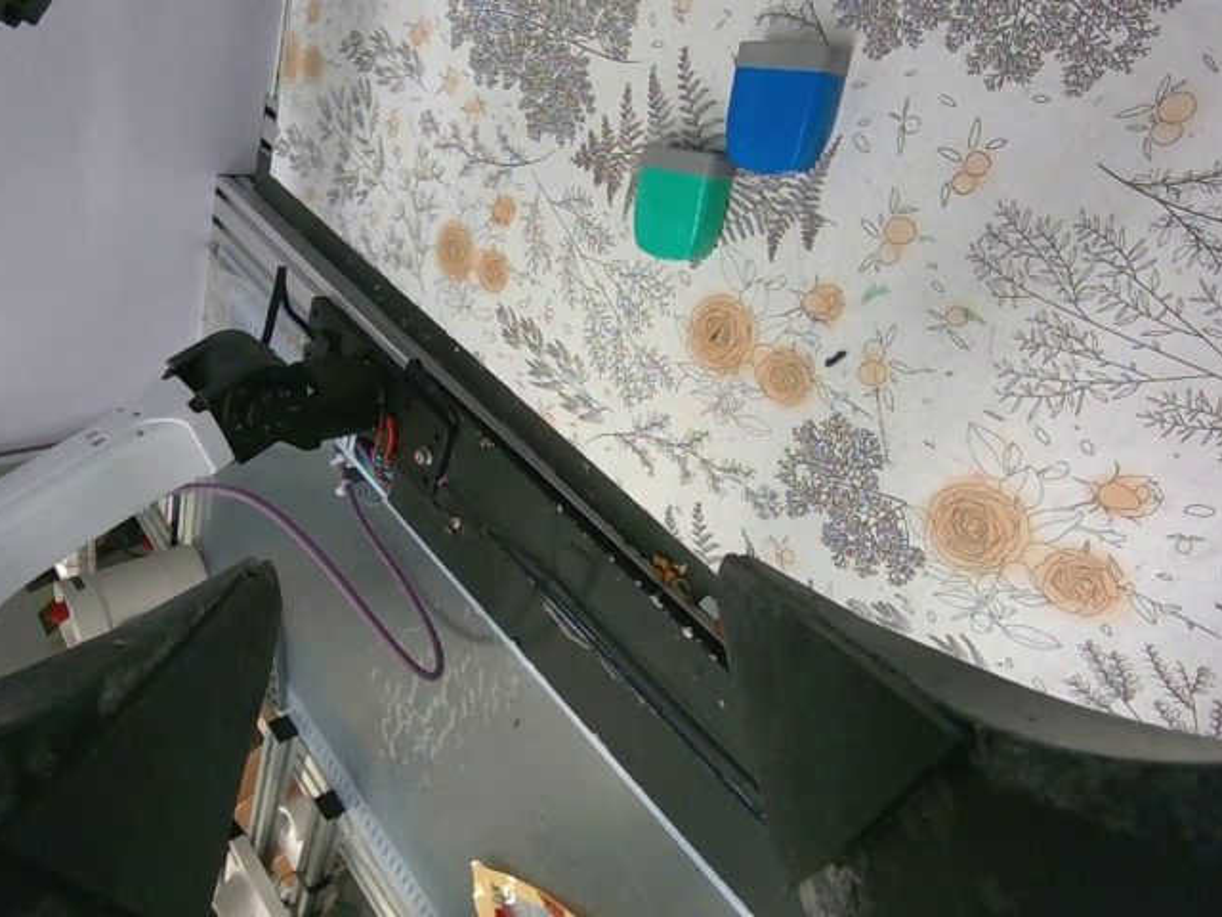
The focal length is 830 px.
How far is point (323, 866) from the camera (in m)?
0.93
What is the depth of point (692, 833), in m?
0.50
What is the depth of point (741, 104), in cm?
36.1
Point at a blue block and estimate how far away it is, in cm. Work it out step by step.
Position in the image: (789, 71)
Endpoints: (732, 98), (834, 115)
Apparent size = sqrt((834 - 732)^2 + (115 - 98)^2) = 103 px
Actual size ≈ 4.3 cm
Depth = focal length * actual size / apparent size = 830 * 4.3 / 103 = 34.7 cm
